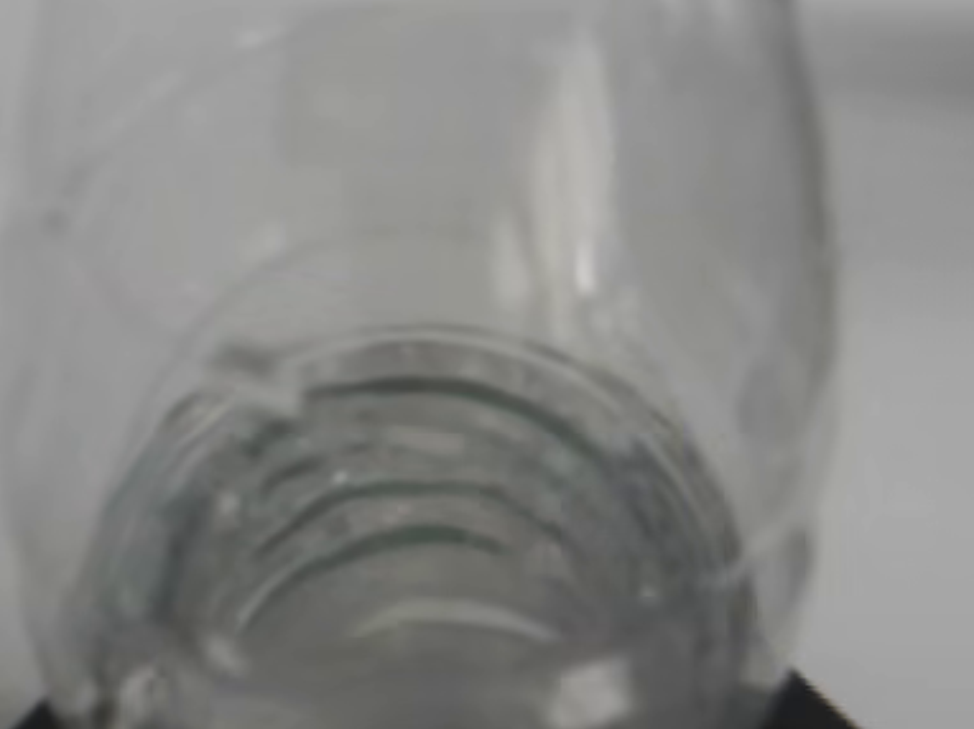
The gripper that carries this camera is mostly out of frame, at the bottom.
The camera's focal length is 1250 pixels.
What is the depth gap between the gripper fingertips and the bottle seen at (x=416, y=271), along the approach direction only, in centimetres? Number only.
15.6
